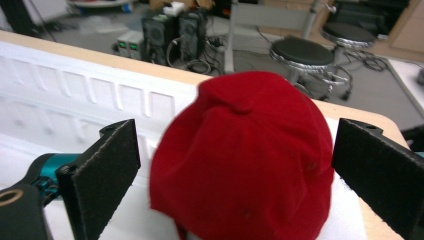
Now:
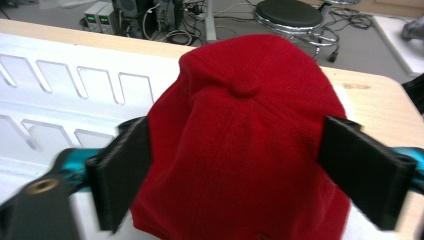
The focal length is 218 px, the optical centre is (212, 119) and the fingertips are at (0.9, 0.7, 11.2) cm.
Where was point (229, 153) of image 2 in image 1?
[225, 151]
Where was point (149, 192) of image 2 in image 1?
[166, 177]
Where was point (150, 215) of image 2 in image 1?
[165, 199]
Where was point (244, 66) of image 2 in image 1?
[244, 93]
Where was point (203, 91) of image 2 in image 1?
[213, 108]
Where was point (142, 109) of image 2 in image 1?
[164, 121]
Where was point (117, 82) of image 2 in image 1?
[148, 99]
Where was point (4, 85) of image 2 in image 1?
[59, 94]
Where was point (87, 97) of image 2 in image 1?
[122, 109]
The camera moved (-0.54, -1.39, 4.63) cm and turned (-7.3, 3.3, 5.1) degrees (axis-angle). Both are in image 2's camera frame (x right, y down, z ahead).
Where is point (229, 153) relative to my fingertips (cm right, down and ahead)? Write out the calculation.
Same point in image 1: (225, 151)
Lens distortion: small
Corrected for the turn = (225, 151) rotated by (7.3, -3.3, -5.1) degrees = (214, 122)
Shift in y = 122 - 153 = -31 px
Pixels from centre = 122 - 119 = 3 px
Depth = (focal length * move down - pixels from centre * move ahead) / shift = (218 * (-1.39) - 3 * 4.63) / (-31) = (-303.02 - 13.89) / (-31) = -316.91 / (-31) = 10.2 cm
Right of the camera = (x - centre x) * depth / focal length = (229 - 212) * 10.2 / 218 = 0.8 cm
Down from the camera = (y - centre y) * depth / focal length = (153 - 119) * 10.2 / 218 = 1.6 cm
From the fingertips = (right, down, depth) - fingertips = (0.8, 1.6, 10.2) - (0.9, 0.7, 11.2) = (-0.1, 0.9, -1.0) cm
Is that point where the fingertips would close? yes
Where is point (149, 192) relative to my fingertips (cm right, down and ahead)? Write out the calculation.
Same point in image 1: (166, 177)
Lens distortion: small
Corrected for the turn = (166, 177) rotated by (7.3, -3.3, -5.1) degrees = (158, 153)
Shift in y = 153 - 192 = -39 px
Pixels from centre = 153 - 119 = 34 px
Depth = (focal length * move down - pixels from centre * move ahead) / shift = (218 * (-1.39) - 34 * 4.63) / (-39) = (-303.02 - 157.42) / (-39) = -460.44 / (-39) = 11.8 cm
Right of the camera = (x - centre x) * depth / focal length = (149 - 212) * 11.8 / 218 = -3.4 cm
Down from the camera = (y - centre y) * depth / focal length = (192 - 119) * 11.8 / 218 = 4.0 cm
From the fingertips = (right, down, depth) - fingertips = (-3.4, 4.0, 11.8) - (0.9, 0.7, 11.2) = (-4.3, 3.3, 0.6) cm
Is that point where the fingertips would close? no
